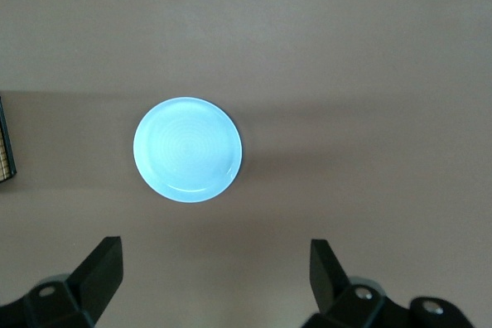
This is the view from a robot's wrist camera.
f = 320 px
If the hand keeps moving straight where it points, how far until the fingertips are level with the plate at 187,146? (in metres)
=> about 0.391 metres
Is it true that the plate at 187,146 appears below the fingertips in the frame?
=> no
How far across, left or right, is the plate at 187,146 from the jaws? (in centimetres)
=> left 7.7 centimetres
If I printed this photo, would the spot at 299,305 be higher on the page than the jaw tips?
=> no
